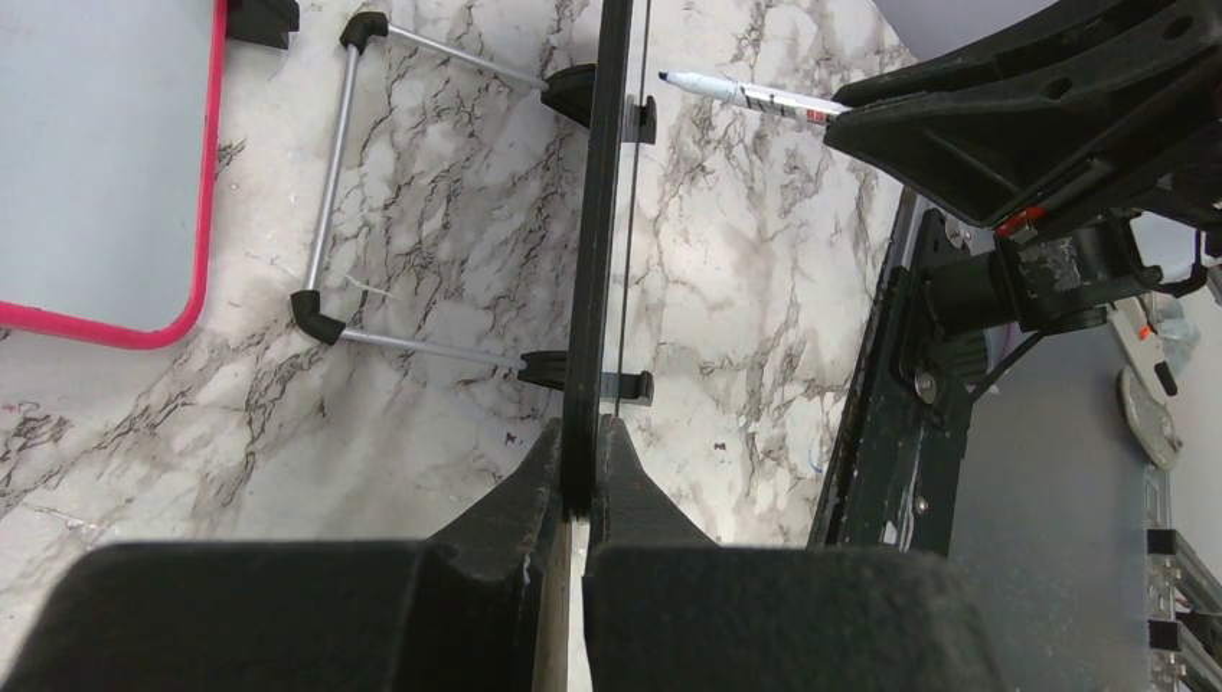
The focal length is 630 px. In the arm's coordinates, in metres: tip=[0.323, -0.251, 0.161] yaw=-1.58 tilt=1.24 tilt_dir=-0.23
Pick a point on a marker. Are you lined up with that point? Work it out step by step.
Marker: at (807, 108)
Spot straight below the gripper: (411, 484)
Offset right in the image ≈ 0.112 m
Offset up in the image ≈ 0.149 m
Image right, in the arm's axes = (cos(yaw), sin(yaw)) = (cos(-1.58), sin(-1.58)) = (-0.009, -1.000)
Image up, in the arm's axes = (-sin(yaw), cos(yaw)) = (1.000, -0.009)
Move = offset right × image right + offset up × image up = 0.112 × (-0.009, -1.000) + 0.149 × (1.000, -0.009) = (0.148, -0.113) m
New position = tip + move = (0.323, -0.251) + (0.148, -0.113) = (0.471, -0.364) m
Length of the move = √(0.148² + (-0.113)²) = 0.186 m
Lined up (within 0.02 m)? 0.186 ≥ 0.02, so no
